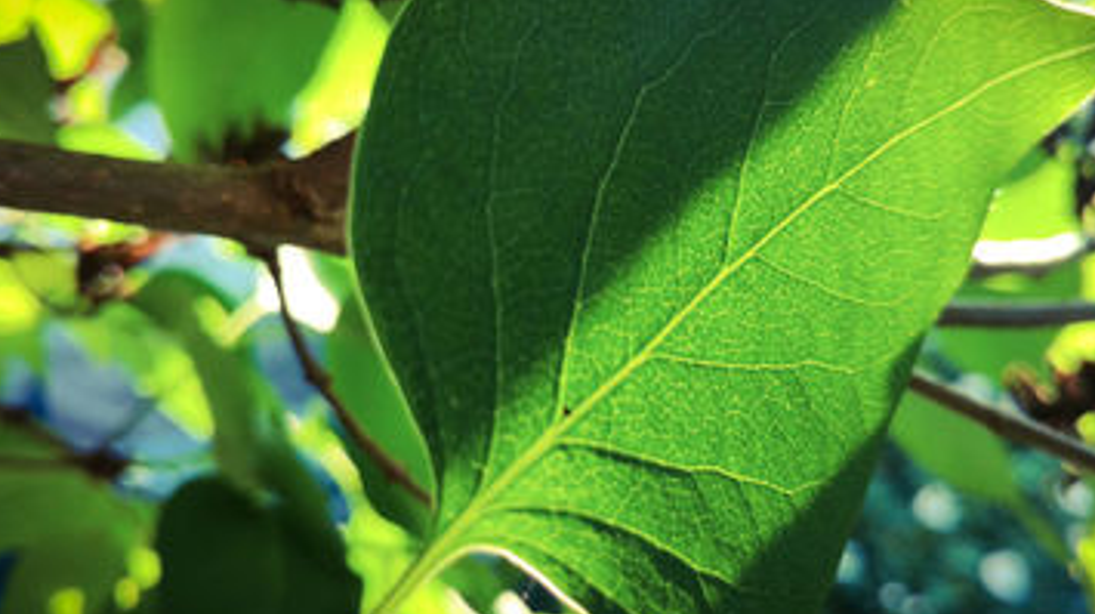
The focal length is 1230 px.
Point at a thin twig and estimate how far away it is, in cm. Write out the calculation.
Pixel: (331, 393)
Edge pixels: (257, 254), (424, 504)
Span in pixels = sqrt((424 - 257)^2 + (504 - 254)^2) = 301 px
Actual span: about 3.4 cm
Distance from the camera = focal length * actual span / span in pixels = 1230 * 3.4 / 301 = 13.9 cm
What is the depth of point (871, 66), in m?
0.093
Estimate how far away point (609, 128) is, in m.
0.093
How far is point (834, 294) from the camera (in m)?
0.099
